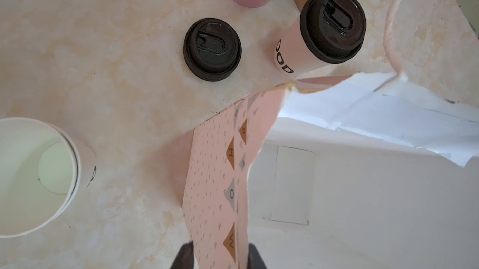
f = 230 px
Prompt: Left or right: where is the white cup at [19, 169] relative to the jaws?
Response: left

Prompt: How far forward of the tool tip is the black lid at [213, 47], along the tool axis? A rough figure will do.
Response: 290 millimetres

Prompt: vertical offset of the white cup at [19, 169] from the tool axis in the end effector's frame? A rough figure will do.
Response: down 65 millimetres

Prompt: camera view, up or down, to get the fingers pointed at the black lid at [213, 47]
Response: up

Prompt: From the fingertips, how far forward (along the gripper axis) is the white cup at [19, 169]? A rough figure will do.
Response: 138 millimetres

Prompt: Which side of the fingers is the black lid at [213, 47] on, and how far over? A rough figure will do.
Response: left 8 millimetres

